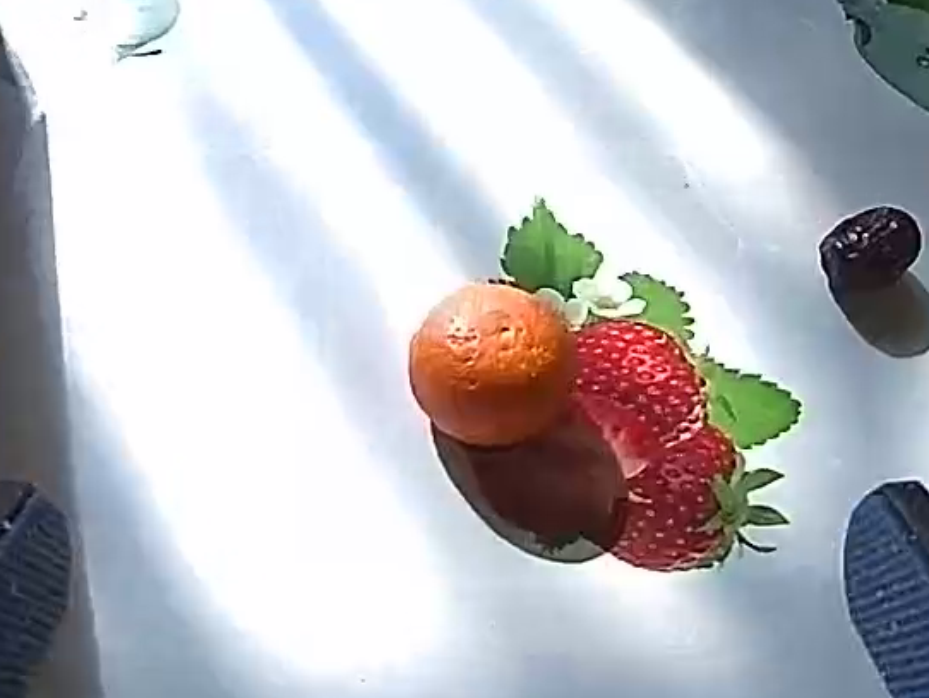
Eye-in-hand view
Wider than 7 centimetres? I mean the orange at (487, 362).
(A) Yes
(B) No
(B) No
